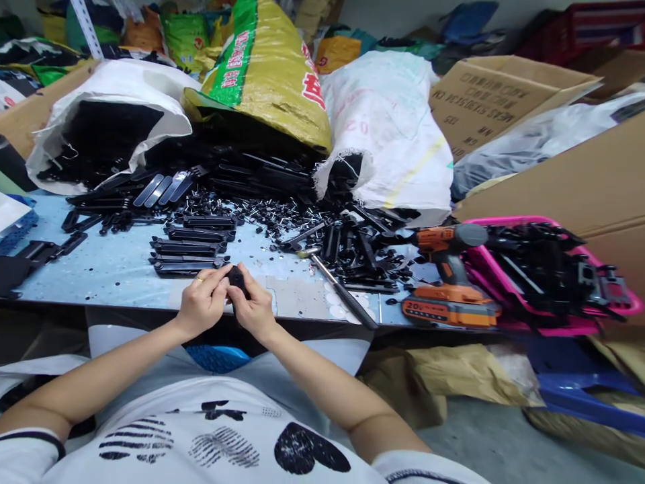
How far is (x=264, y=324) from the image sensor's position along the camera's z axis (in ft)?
0.99

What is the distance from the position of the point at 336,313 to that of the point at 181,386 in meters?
0.34

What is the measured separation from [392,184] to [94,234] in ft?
2.70

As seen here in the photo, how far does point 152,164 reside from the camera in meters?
0.47

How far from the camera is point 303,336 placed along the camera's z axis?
0.53 metres

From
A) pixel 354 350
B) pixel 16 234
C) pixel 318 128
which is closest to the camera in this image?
pixel 16 234

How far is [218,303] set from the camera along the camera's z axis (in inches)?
10.21

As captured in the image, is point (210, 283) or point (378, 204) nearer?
point (210, 283)

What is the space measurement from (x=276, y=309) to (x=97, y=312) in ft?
1.44

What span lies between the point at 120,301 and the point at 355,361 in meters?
0.55

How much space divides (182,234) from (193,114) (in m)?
0.40

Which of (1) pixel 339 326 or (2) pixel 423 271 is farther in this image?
(2) pixel 423 271

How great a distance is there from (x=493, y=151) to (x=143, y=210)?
3.829ft

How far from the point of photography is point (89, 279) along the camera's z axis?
0.29 metres

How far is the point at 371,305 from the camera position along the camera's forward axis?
1.820ft

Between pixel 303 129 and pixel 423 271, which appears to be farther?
pixel 423 271

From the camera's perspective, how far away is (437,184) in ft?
2.63

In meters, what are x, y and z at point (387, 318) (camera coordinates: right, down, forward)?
(0.124, 0.217, 0.551)

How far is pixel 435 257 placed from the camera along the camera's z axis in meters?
0.58

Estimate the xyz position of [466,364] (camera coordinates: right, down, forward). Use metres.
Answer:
(0.279, 0.351, 0.617)

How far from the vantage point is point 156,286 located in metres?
0.34

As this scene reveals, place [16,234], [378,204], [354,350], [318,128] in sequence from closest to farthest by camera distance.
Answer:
[16,234] < [354,350] < [318,128] < [378,204]

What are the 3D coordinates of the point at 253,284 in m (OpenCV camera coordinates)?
(-0.097, 0.083, 0.302)
